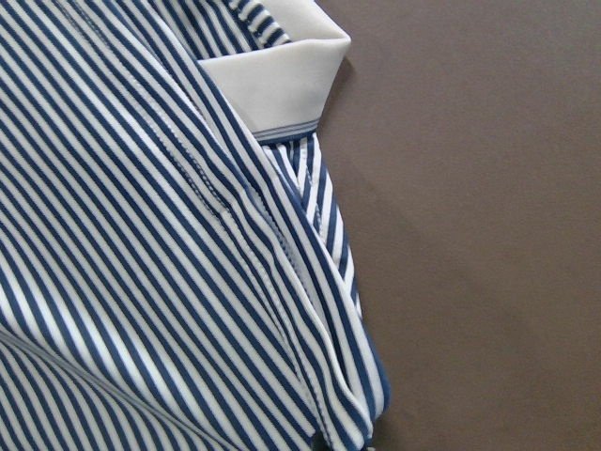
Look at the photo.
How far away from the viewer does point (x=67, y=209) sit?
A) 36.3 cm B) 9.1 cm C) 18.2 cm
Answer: C
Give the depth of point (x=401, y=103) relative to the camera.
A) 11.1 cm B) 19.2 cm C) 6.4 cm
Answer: B
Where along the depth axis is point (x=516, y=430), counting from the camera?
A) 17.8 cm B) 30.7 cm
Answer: A
